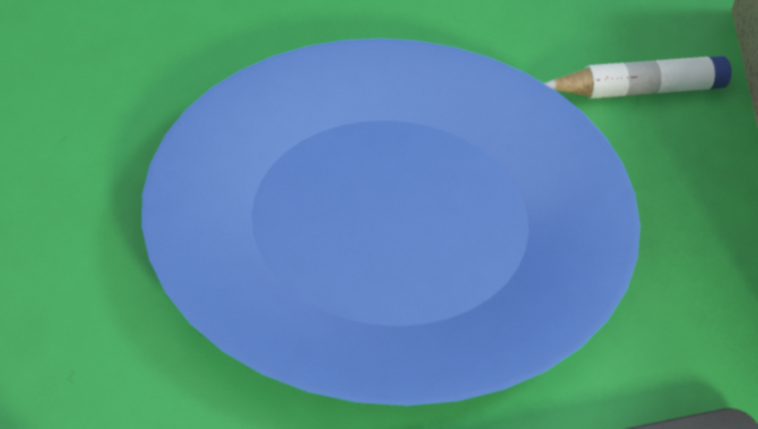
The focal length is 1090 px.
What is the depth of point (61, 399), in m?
0.42
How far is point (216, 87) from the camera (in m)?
0.52
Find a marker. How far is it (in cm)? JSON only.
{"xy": [647, 77], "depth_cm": 54.4}
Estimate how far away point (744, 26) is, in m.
0.58
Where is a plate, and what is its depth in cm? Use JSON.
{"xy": [391, 222], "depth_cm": 48.4}
